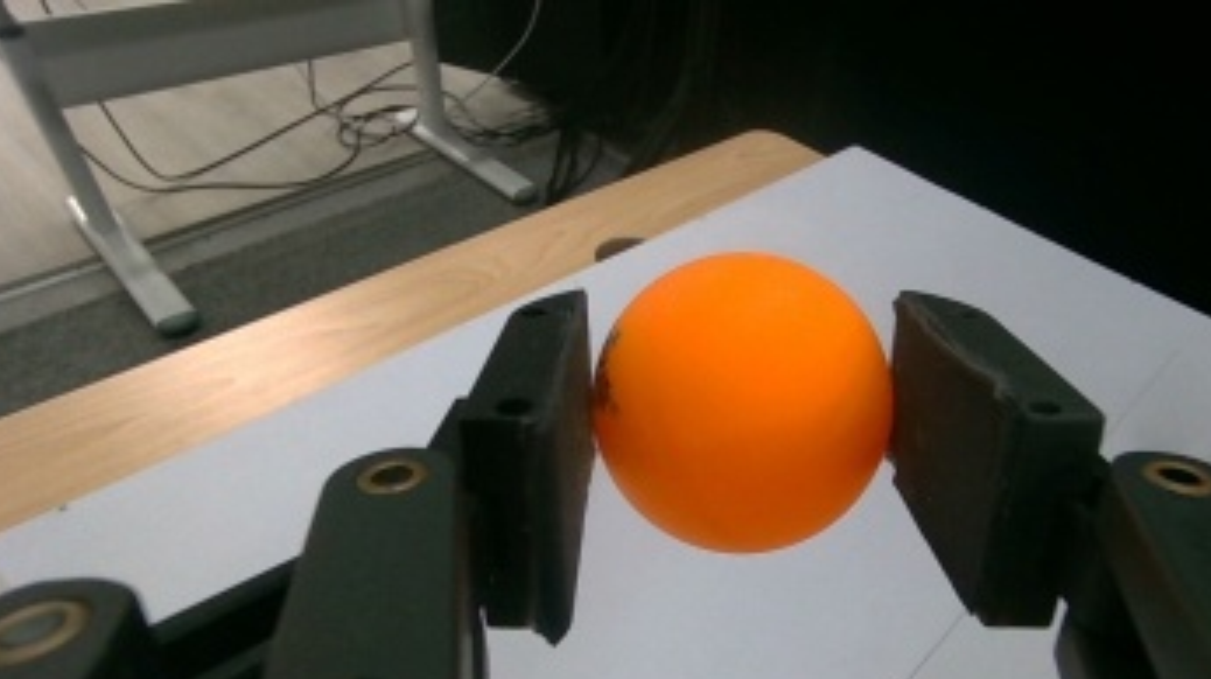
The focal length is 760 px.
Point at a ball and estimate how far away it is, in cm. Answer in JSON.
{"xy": [743, 400], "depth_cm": 10.3}
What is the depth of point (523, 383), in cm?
8.9
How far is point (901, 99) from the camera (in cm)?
138.1
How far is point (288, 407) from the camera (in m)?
0.380
